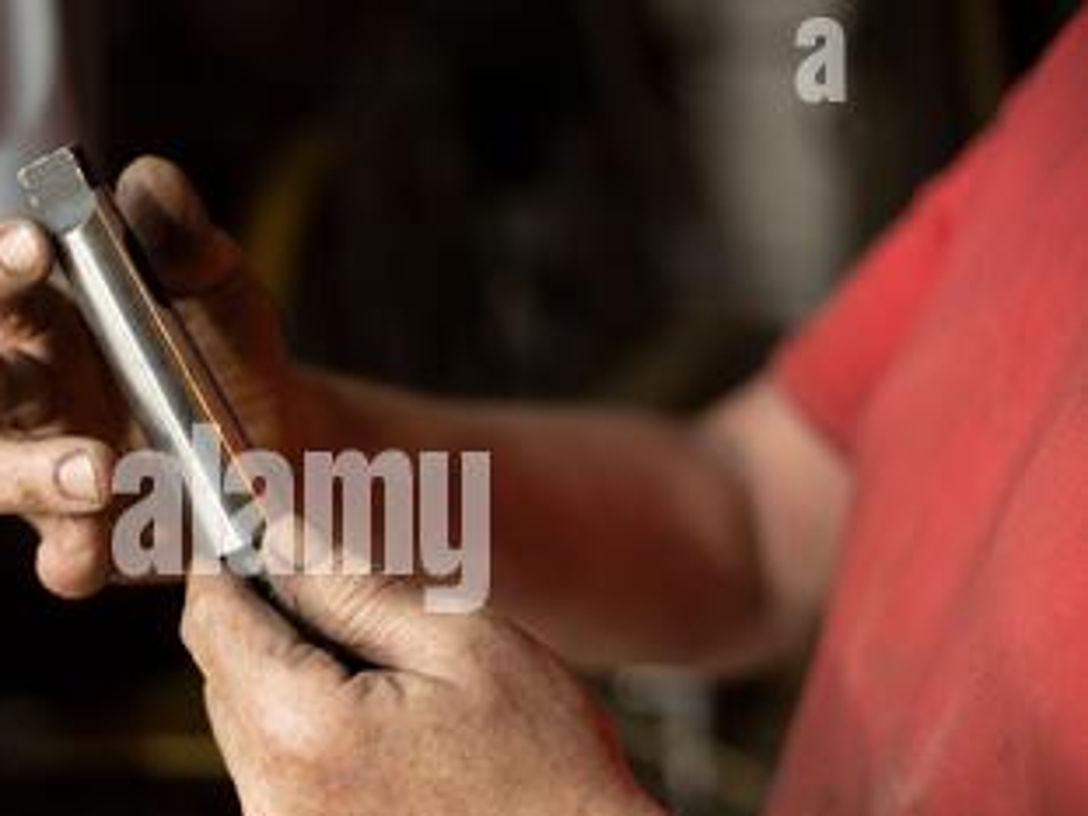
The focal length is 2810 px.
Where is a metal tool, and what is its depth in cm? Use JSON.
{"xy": [152, 358], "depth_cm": 66.1}
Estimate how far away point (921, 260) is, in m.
0.92
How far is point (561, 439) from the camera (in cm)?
94.5
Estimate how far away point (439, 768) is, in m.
0.65
